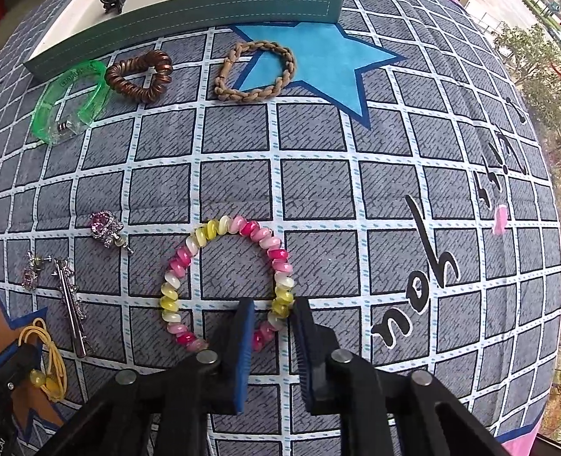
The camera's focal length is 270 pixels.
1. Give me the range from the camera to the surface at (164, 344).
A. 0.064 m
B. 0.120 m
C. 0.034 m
B. 0.120 m
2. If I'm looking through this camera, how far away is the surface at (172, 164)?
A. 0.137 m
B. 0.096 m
A. 0.137 m
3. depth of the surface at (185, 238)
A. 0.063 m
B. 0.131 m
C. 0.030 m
B. 0.131 m
